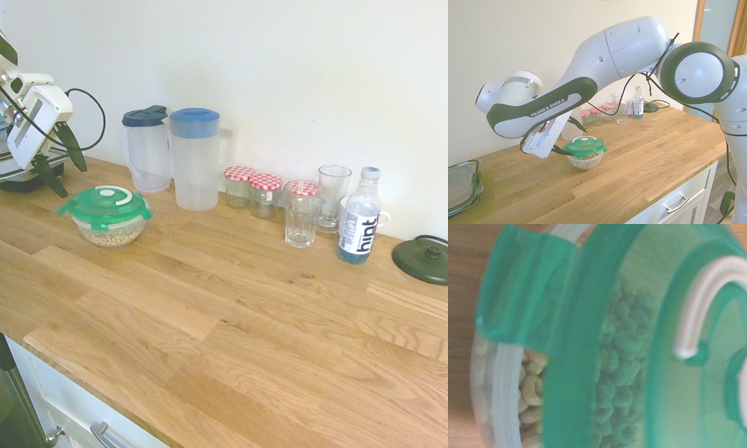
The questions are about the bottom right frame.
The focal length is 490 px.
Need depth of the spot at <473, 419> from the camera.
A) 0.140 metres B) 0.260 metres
B) 0.260 metres
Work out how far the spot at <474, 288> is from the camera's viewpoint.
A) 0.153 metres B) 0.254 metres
B) 0.254 metres
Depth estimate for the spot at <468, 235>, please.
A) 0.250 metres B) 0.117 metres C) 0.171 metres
A) 0.250 metres
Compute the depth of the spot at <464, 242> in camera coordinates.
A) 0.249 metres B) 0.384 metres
A) 0.249 metres
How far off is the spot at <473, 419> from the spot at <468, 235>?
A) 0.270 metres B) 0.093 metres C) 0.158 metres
B) 0.093 metres
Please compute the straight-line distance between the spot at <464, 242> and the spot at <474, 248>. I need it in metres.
0.006 metres.
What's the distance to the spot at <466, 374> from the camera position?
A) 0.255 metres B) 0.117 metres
A) 0.255 metres
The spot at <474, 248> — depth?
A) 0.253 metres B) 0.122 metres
A) 0.253 metres
